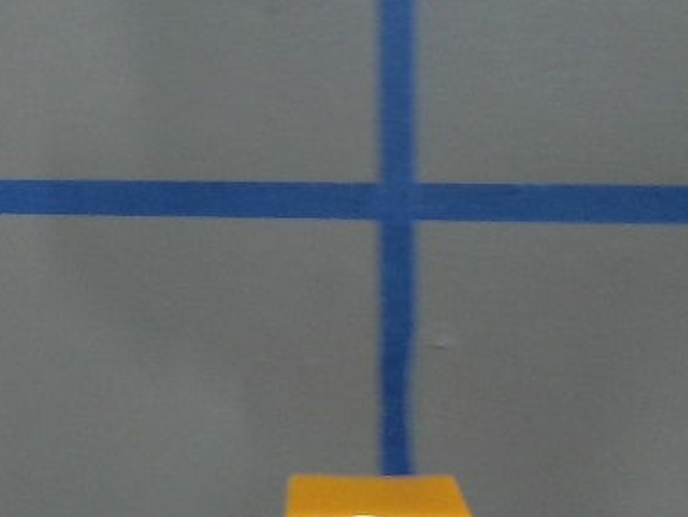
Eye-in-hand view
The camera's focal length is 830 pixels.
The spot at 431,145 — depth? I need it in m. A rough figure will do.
~0.22 m

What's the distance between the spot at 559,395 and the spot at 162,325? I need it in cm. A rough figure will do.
~11 cm

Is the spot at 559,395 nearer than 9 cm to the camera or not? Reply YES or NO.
NO

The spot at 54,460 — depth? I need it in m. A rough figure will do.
~0.23 m

